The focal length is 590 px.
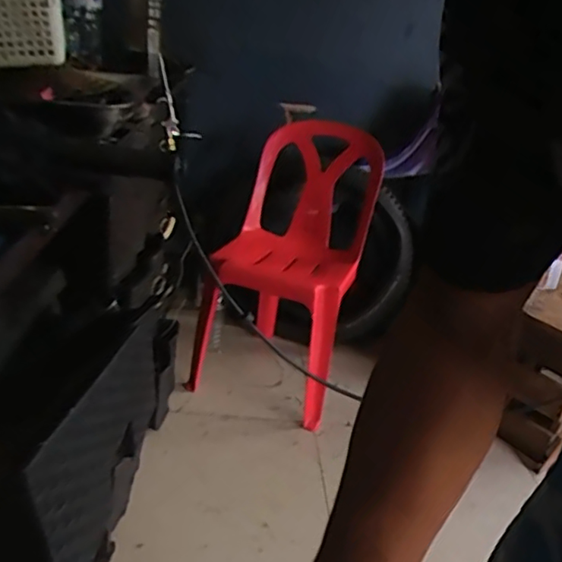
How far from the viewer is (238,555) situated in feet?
4.185

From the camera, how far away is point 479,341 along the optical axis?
1.176 feet

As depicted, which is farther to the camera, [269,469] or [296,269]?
[296,269]

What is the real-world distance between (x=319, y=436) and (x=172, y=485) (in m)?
0.452

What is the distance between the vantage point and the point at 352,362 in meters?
1.924

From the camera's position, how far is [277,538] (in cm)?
133.1

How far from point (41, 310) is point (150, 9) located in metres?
1.048

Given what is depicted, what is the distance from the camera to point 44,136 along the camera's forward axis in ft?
2.021

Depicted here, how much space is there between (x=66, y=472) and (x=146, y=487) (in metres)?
1.017

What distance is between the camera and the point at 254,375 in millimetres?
1899

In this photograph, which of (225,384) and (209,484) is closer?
(209,484)

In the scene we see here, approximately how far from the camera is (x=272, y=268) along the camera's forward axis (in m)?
1.753

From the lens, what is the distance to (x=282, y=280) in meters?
1.757

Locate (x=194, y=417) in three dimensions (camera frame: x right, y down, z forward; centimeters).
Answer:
(-24.5, 38.8, 167.9)

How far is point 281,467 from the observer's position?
5.061ft

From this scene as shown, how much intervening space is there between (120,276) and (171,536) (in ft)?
2.024

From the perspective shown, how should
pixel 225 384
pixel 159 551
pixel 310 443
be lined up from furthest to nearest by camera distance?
pixel 225 384
pixel 310 443
pixel 159 551

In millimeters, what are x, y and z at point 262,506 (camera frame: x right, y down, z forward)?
(-45, 541, 1413)

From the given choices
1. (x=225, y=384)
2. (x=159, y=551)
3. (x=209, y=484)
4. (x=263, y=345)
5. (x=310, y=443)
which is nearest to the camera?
(x=159, y=551)

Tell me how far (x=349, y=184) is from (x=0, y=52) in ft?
4.813

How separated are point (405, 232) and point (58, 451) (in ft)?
5.592

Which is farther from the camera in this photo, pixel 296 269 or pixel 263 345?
pixel 263 345

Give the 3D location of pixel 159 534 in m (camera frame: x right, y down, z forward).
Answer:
(-0.264, 0.551, 1.283)
